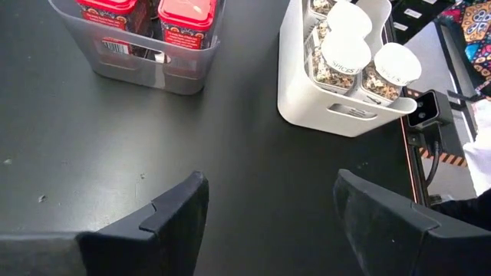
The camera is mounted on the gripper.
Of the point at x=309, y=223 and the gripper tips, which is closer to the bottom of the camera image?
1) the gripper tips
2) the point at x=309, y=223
2
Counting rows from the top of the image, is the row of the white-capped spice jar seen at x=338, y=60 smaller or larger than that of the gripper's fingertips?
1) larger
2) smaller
2
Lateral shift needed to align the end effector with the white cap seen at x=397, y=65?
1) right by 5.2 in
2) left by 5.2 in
1
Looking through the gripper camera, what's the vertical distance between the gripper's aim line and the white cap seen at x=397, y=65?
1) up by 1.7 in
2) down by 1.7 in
1
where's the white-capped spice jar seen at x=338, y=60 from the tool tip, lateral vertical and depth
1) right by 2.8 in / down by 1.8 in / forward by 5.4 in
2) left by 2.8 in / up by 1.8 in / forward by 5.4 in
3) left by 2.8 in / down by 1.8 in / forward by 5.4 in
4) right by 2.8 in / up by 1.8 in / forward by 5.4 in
4
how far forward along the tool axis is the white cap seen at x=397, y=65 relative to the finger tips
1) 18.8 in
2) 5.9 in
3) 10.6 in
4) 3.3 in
2
